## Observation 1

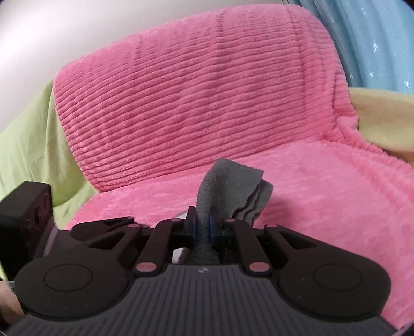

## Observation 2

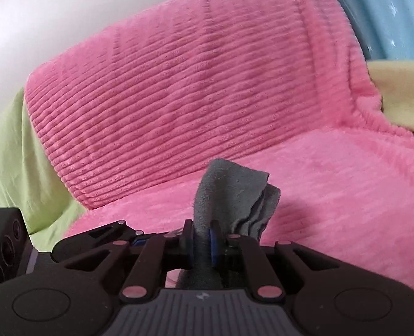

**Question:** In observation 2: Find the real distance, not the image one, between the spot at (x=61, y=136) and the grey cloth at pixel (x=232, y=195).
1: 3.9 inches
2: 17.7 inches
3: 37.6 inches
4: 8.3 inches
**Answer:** 2

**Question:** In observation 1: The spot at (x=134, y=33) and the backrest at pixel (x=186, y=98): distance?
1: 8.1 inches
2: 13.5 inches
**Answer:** 2

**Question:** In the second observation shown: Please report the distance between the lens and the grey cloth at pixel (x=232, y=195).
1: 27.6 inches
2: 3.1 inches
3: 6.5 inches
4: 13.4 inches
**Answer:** 3

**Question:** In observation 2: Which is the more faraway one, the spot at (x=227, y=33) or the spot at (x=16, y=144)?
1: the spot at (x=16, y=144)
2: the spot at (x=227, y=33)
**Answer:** 1

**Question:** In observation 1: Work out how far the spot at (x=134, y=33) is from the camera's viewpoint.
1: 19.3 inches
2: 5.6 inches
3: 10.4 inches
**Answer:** 1

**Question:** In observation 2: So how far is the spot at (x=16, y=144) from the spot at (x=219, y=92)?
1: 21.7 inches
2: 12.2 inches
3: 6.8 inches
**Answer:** 1

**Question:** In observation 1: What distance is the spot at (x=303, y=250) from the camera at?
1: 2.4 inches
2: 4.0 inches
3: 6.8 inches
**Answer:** 1

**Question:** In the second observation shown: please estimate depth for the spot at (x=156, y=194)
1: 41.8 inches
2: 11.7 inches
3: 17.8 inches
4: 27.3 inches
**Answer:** 3

